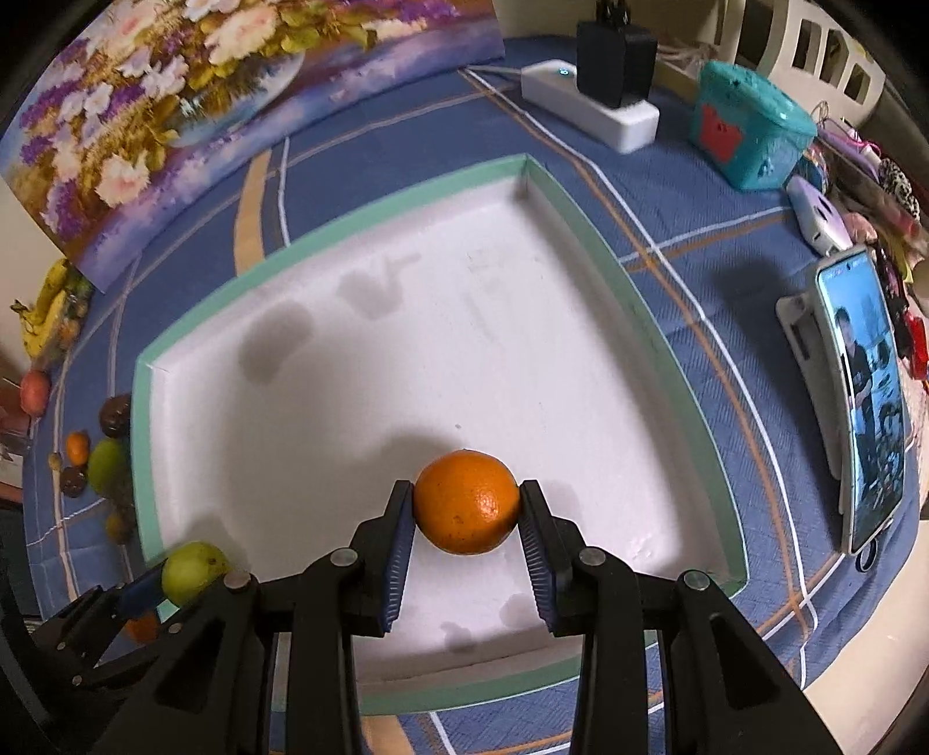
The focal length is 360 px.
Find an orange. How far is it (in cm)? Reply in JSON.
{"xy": [465, 496], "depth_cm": 9.9}
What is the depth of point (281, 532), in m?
0.155
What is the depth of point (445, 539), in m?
0.101
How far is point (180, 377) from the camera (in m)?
0.194
